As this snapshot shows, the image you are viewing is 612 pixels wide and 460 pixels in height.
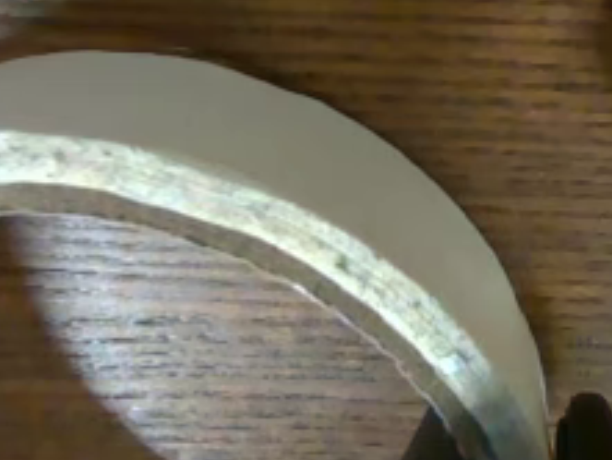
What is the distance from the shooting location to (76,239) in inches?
4.35

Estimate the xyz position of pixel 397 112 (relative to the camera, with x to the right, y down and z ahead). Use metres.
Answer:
(0.010, -0.012, 0.095)

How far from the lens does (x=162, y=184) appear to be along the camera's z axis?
7.2 centimetres

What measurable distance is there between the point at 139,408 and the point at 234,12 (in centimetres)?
5.0

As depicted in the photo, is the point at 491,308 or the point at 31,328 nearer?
the point at 491,308

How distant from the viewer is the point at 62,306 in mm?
115

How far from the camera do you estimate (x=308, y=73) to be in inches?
3.77

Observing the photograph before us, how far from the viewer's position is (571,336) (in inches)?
3.93

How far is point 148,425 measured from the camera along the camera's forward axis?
4.69 inches

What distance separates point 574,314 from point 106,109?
0.053 meters

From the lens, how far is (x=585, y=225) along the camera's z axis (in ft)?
0.309

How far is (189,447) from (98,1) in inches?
2.14

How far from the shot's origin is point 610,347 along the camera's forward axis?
0.099 meters

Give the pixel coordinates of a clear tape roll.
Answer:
[203,153]

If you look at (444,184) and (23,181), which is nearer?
(23,181)

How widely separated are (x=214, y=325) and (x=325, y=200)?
4.0 cm

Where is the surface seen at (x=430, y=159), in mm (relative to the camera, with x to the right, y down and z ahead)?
(13, -7, 96)

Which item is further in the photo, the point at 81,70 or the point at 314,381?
the point at 314,381
